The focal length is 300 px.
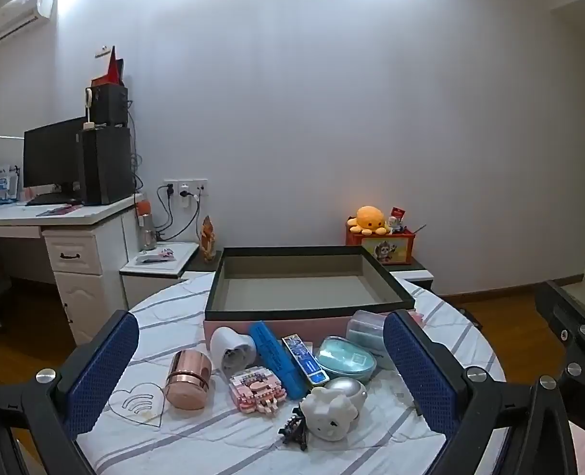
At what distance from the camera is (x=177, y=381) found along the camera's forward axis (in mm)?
248

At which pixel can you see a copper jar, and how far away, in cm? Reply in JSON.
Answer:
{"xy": [189, 379], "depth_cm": 25.5}

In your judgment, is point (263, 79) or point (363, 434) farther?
point (263, 79)

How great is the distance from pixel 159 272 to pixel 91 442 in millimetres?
1098

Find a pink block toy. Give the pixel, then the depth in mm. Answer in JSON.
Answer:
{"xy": [258, 391], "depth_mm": 269}

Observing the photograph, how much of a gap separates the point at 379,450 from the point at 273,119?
1.447 meters

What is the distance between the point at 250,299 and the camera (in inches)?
18.97

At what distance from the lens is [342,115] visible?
1.428 m

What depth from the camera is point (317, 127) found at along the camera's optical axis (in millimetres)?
1437

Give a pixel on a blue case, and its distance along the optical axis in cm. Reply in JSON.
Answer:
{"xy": [278, 355], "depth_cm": 31.3}

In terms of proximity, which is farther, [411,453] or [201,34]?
[201,34]

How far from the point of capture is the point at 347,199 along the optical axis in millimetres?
1556

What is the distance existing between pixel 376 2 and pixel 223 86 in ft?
3.370

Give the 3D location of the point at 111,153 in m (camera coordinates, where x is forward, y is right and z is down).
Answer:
(1.161, -0.839, -0.394)

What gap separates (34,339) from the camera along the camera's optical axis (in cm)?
112.8

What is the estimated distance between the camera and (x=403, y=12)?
125.9 cm

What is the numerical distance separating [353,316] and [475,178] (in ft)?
5.513

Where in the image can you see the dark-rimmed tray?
(304,304)

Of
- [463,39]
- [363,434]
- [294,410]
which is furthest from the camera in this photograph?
[463,39]

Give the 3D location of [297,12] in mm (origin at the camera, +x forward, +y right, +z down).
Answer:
(1245, 66, -1188)

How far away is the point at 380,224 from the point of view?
4.567ft
